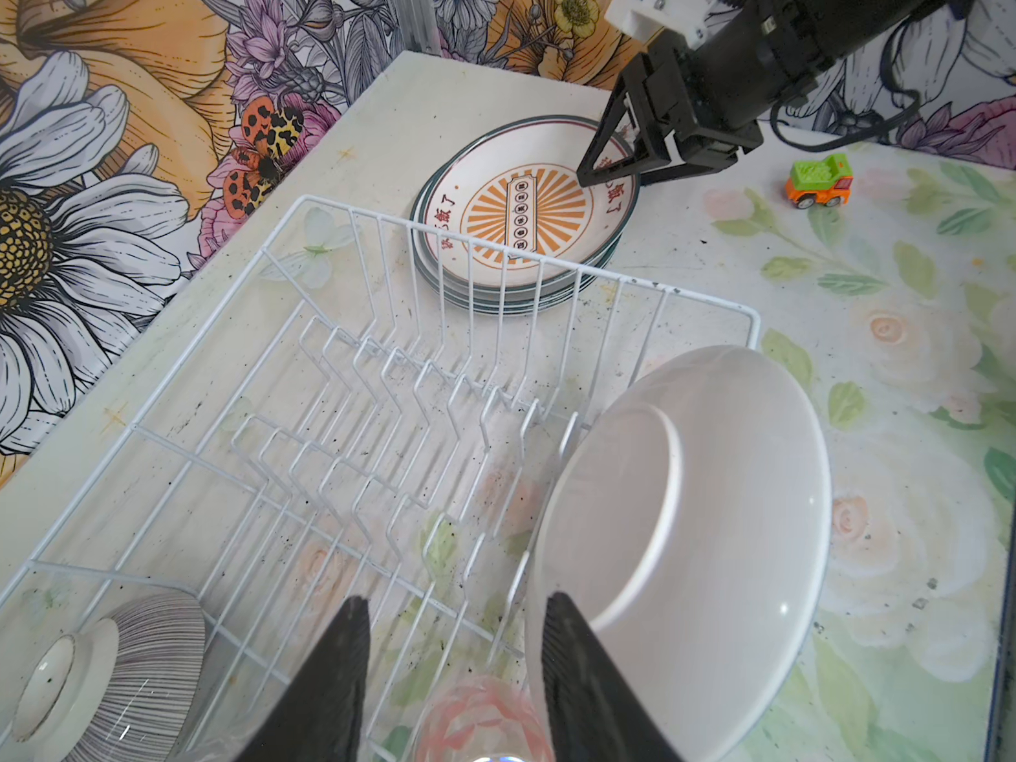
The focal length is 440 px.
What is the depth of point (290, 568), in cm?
33.5
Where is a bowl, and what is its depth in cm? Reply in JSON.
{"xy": [104, 704], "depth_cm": 24.4}
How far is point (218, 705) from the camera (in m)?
0.302
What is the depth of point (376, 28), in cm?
61.4
